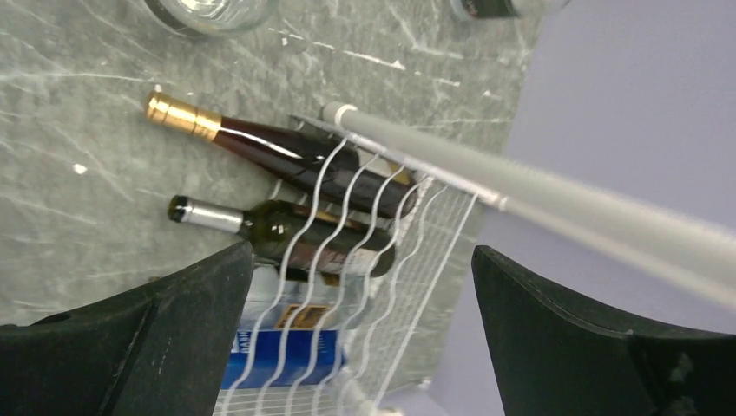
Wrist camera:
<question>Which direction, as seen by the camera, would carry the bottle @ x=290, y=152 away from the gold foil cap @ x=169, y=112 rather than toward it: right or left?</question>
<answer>right</answer>
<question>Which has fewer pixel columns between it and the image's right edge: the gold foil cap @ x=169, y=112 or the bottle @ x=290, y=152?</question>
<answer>the bottle</answer>
